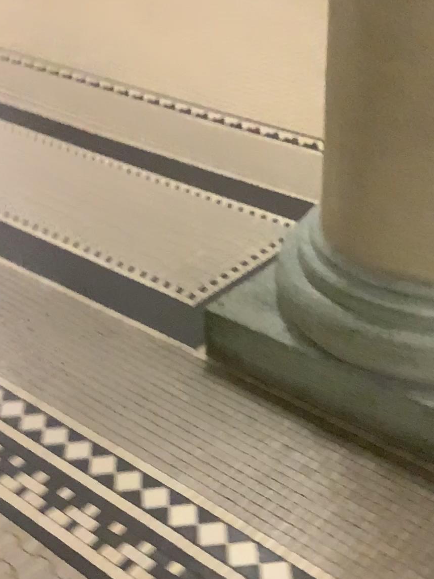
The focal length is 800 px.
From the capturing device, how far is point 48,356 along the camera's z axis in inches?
65.7

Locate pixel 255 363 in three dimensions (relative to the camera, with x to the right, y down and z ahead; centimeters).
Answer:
(8, 14, 156)

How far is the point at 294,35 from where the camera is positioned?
3845 millimetres

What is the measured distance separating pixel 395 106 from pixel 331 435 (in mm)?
585

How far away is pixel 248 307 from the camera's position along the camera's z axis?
1600mm

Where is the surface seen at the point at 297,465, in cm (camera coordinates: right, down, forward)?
(14, 30, 137)

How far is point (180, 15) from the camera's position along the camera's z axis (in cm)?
423

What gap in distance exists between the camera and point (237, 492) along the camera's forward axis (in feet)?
4.32

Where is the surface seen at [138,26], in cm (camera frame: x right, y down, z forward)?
(-38, -129, 403)

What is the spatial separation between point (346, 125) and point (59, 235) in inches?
40.3

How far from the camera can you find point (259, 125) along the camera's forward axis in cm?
279

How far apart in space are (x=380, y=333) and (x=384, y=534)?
33cm

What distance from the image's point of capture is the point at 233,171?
2462mm

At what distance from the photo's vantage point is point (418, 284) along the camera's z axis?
1343 mm

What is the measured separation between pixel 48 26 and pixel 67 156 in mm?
1710

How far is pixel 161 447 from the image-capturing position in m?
1.42

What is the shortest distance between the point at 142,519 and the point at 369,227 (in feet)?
2.00
